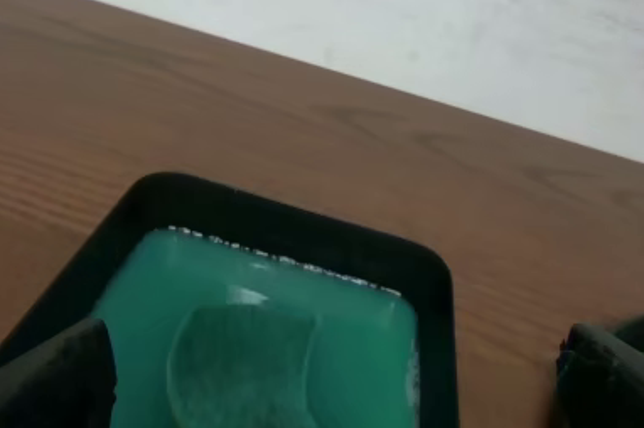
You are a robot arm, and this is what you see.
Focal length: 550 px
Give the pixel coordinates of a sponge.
(250, 376)

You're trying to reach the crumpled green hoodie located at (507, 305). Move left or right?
not found

